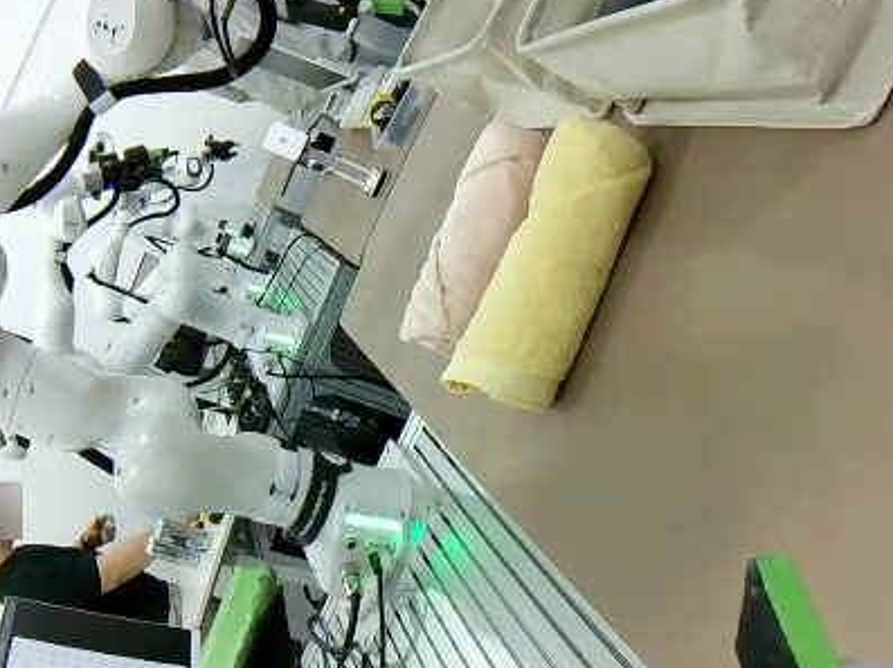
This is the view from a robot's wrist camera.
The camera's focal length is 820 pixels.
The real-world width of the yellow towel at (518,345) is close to 72 mm.
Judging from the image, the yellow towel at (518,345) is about 209 mm long.
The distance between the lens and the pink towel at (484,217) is 698 mm.
